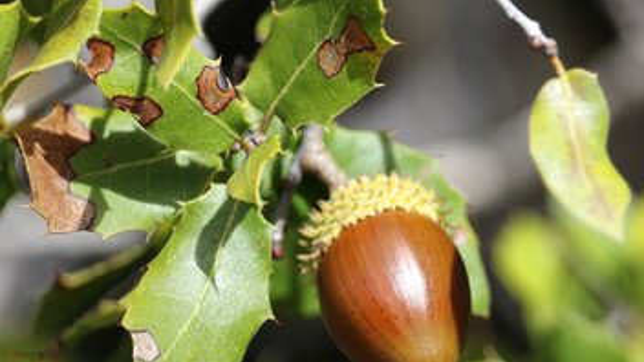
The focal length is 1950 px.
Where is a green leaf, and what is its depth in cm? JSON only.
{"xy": [200, 297], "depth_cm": 22.3}
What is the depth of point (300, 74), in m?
0.228
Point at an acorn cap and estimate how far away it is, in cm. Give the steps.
Pixel: (364, 207)
Edges: (300, 233), (425, 187)
Apparent span = √((425 - 300)² + (233 - 187)²) = 133 px
Physical span ≈ 1.6 cm
Depth = focal length · physical span / apparent span = 1950 · 1.6 / 133 = 23.5 cm
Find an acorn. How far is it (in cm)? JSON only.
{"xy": [390, 280], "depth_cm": 23.1}
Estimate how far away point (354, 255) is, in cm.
23.4
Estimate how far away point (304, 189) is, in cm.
25.3
